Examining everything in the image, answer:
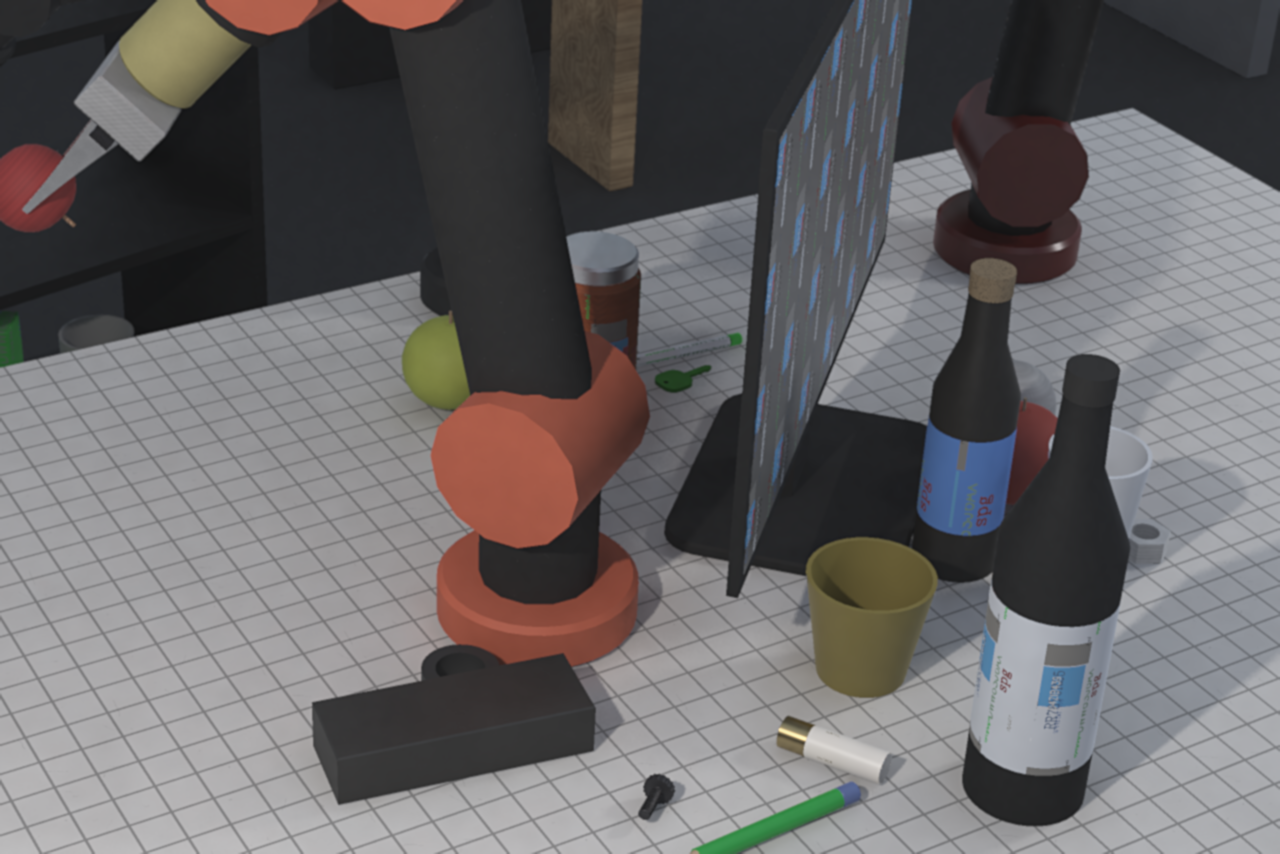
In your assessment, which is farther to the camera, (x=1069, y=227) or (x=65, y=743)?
(x=1069, y=227)

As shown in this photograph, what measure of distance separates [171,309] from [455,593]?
51.89 inches

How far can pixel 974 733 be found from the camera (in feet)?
4.854

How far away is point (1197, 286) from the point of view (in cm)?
209.2

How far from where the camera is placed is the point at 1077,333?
2011mm

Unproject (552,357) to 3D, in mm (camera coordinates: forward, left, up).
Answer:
(1508, 54, 43)

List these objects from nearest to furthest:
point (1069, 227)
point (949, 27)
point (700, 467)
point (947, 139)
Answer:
point (700, 467)
point (1069, 227)
point (947, 139)
point (949, 27)

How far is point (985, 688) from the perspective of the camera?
1455 mm

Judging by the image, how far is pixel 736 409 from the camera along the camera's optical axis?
73.31 inches

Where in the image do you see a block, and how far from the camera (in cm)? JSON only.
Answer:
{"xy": [452, 727], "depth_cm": 147.8}

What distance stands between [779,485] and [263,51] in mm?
2913

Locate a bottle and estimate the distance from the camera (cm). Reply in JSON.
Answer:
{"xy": [971, 435], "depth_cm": 163.4}

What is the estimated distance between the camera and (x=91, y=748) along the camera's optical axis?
1501 millimetres

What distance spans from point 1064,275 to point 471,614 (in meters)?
0.745

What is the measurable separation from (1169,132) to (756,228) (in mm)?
1079

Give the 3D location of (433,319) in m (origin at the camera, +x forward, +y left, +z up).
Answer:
(1.846, 0.156, 0.081)

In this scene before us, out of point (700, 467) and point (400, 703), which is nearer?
point (400, 703)

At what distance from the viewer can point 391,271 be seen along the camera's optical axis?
3.659 meters

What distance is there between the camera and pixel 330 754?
1464mm
